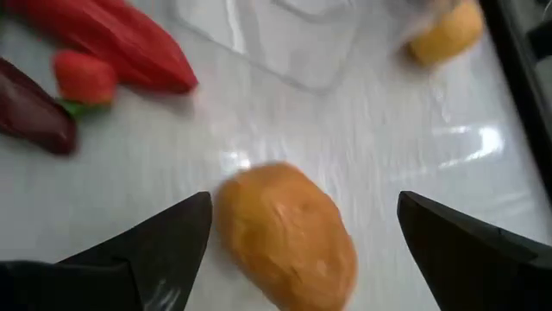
If a loop walks image rows from top to bottom, which of the small strawberry near (84,74) or the red pepper near (102,26) does it hit first? The red pepper
If I pad the canvas so the red pepper near (102,26) ends up centred, which side needs the extra padding, left or right? Left
To reach the dark maroon pepper near (35,120) from the image centre, should the gripper move towards or away from the image's left edge? Towards
Would the dark maroon pepper near (35,120) be right of centre in a horizontally flipped copy of this image? Yes
If one sentence says the small strawberry near (84,74) is not left of centre and another says the small strawberry near (84,74) is not right of centre, which sentence is correct, the second or the first? The second
